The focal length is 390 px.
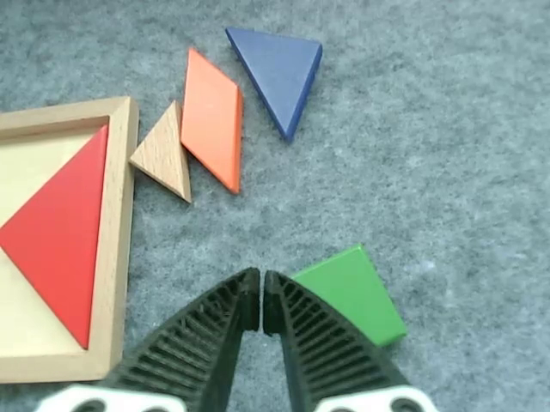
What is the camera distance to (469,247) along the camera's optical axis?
14.5cm

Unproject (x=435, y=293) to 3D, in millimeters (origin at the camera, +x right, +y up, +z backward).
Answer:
(54, -32, -142)

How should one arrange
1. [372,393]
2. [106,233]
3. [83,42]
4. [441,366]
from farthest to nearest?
[83,42] → [106,233] → [441,366] → [372,393]

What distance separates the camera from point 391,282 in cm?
14.5

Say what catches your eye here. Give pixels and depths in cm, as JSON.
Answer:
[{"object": "orange parallelogram", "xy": [212, 118], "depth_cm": 16.7}, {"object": "tan triangle", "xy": [165, 154], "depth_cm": 16.5}, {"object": "dark blue triangle", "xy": [279, 72], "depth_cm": 16.7}]

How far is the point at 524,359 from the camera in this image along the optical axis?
0.131 meters

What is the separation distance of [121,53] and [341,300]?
0.164 metres

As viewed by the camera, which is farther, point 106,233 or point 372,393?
point 106,233

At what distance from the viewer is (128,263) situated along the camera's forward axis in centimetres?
16.2

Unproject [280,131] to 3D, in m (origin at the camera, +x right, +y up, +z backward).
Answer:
(-0.002, 0.032, -0.165)

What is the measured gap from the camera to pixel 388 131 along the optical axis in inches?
6.44

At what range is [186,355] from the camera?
86 mm

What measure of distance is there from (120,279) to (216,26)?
0.130 metres

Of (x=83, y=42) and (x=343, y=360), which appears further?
(x=83, y=42)

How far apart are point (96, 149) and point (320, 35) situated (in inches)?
4.52

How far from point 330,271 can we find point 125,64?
5.77 inches

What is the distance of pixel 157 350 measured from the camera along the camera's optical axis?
8.8 centimetres

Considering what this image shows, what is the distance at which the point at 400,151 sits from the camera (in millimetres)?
160
